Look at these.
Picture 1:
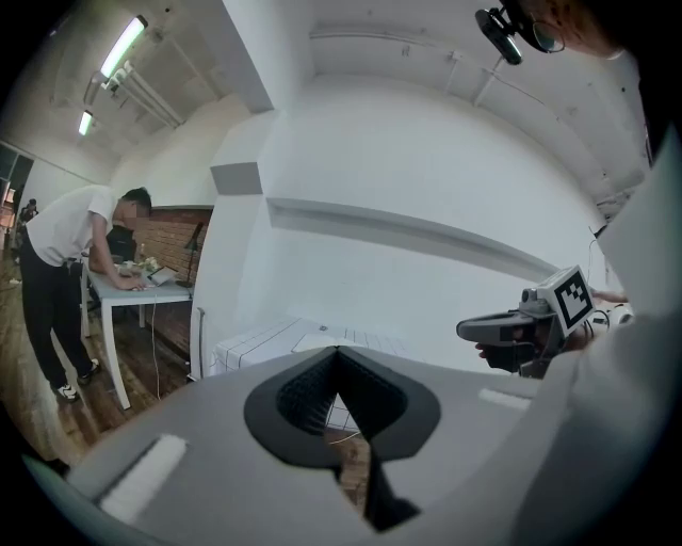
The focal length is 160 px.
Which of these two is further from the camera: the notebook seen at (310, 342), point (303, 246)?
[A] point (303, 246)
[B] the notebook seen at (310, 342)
A
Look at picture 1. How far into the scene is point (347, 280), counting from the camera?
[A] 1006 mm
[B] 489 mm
A
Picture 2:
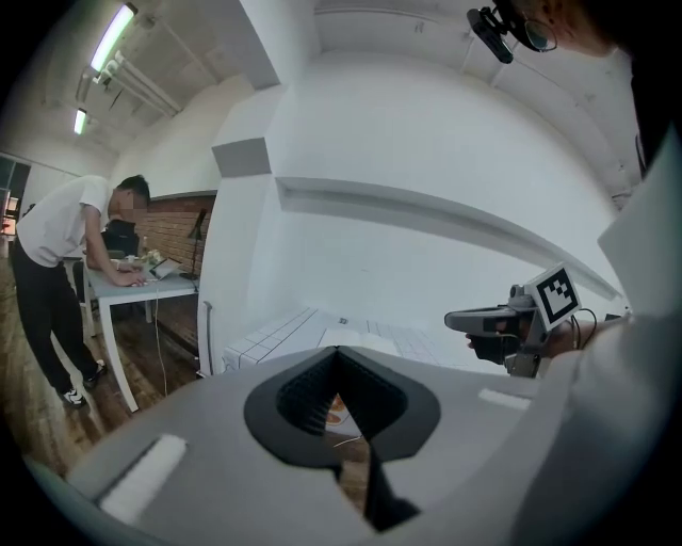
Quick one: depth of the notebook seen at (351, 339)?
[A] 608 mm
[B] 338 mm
A
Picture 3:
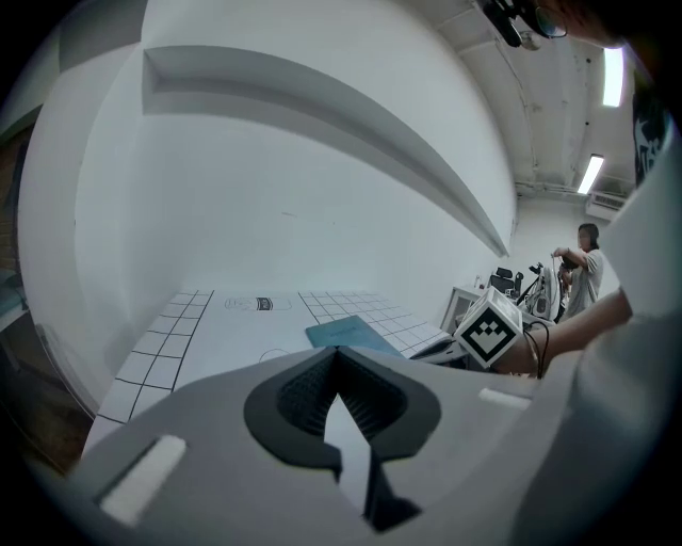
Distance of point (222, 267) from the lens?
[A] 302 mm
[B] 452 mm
B
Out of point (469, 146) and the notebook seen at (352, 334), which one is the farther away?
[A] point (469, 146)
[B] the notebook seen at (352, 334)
A
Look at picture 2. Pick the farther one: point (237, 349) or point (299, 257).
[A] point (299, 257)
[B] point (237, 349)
A
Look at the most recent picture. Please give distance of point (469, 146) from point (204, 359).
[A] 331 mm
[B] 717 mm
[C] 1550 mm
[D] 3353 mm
C
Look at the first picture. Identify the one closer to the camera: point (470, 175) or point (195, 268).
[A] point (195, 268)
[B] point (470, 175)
B
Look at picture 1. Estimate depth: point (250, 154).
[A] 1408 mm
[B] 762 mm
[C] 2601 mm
B
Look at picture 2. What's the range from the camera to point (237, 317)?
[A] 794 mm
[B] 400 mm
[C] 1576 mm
A
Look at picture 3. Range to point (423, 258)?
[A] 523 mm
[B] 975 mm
B
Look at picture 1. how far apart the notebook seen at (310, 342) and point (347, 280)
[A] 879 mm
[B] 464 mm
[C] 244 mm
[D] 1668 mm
B
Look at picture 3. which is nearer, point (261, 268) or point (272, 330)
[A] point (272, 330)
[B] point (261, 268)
A
